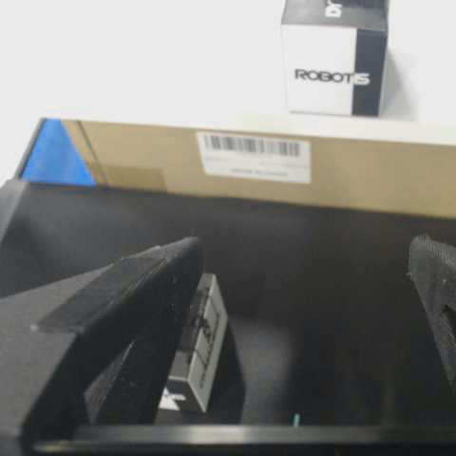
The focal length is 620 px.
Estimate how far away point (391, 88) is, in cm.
32.5
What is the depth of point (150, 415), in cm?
13.3
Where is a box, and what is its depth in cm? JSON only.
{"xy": [334, 40], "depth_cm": 27.4}
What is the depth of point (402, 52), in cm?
33.9
